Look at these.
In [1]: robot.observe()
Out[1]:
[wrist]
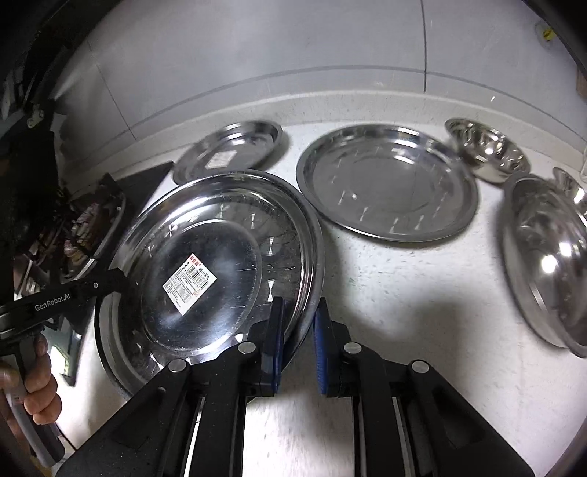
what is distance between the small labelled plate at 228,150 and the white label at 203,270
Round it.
Roughly 22 cm.
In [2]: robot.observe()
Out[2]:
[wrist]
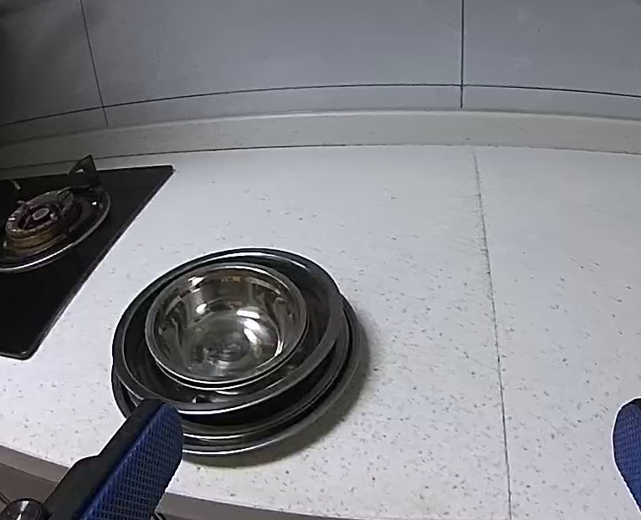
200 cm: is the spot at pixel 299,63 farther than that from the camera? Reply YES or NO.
NO
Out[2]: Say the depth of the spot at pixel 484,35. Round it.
Roughly 61 cm.
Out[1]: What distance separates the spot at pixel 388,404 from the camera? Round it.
Somewhere near 5 cm.
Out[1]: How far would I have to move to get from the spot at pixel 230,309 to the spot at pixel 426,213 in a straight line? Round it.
Approximately 18 cm.
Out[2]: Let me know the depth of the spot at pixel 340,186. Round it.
Somewhere near 63 cm.
